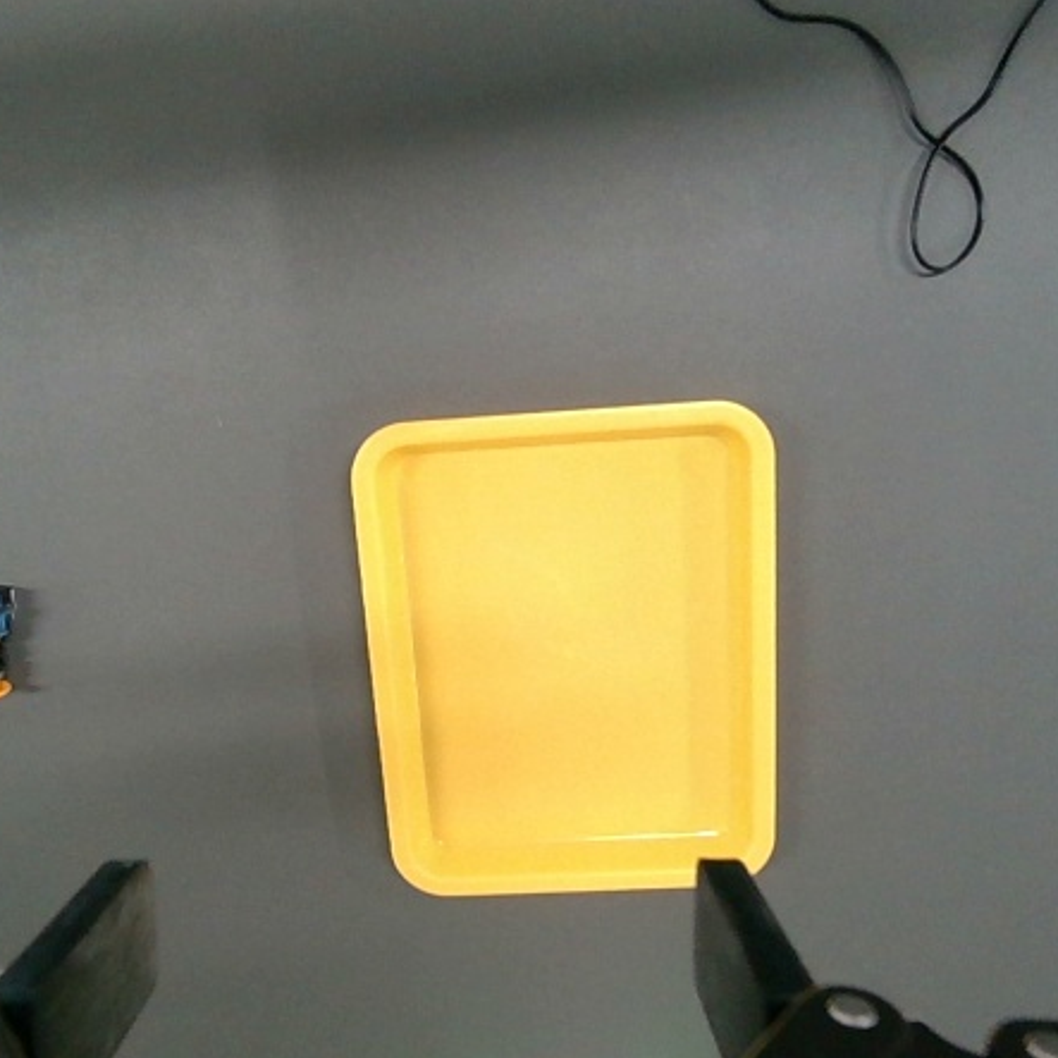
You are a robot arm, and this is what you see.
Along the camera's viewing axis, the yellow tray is 623 mm out.
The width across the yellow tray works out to 264 mm.
